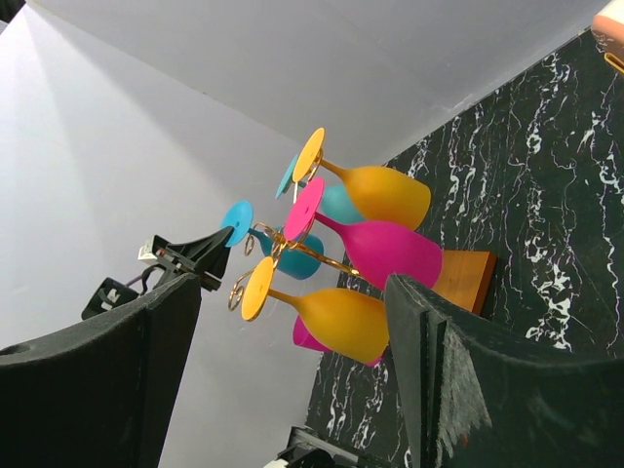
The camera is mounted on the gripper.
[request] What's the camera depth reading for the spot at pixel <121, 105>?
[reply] Depth: 0.915 metres.
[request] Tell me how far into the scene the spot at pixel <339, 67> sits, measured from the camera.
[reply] About 0.849 metres.
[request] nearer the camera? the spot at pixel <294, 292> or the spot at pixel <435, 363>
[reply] The spot at pixel <435, 363> sits closer.
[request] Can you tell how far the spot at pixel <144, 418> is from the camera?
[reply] It's about 0.097 metres away.
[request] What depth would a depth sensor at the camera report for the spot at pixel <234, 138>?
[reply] Approximately 1.032 metres.
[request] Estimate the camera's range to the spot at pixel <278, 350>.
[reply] Its depth is about 0.956 metres.
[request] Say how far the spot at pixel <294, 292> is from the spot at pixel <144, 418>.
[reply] Looks like 0.915 metres.
